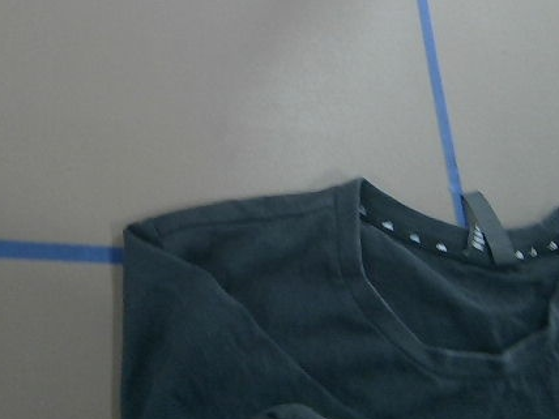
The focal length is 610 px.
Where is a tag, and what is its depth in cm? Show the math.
Pixel: (486, 231)
Endpoints: (462, 195), (496, 264)
Apparent size = sqrt((496 - 462)^2 + (264 - 195)^2) = 77 px
Real size ≈ 5.2 cm
Depth = focal length * real size / apparent size = 610 * 5.2 / 77 = 41.2 cm
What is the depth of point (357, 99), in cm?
44.9
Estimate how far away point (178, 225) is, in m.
0.370
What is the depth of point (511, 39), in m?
0.521
